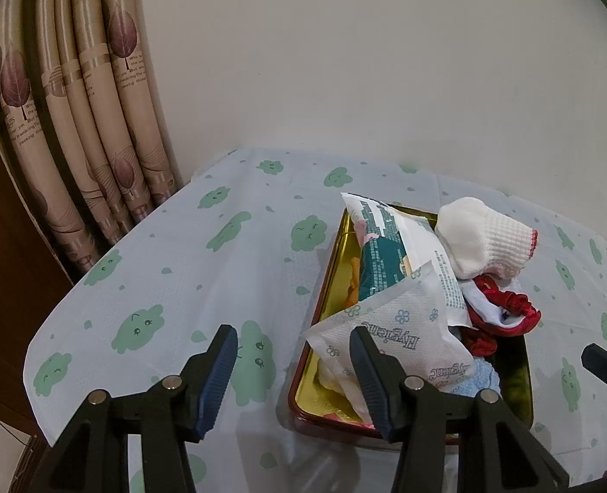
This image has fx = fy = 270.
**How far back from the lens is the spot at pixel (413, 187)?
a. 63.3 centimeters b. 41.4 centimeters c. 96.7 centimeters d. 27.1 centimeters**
b

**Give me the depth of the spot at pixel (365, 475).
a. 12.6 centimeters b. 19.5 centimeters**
a

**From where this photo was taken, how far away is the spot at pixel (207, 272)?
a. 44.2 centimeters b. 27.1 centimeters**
b

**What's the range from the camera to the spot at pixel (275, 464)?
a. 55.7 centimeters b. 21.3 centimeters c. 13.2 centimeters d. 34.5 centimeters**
c

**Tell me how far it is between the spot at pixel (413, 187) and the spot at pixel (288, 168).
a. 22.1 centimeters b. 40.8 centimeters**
a

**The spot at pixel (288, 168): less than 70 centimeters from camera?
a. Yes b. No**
a

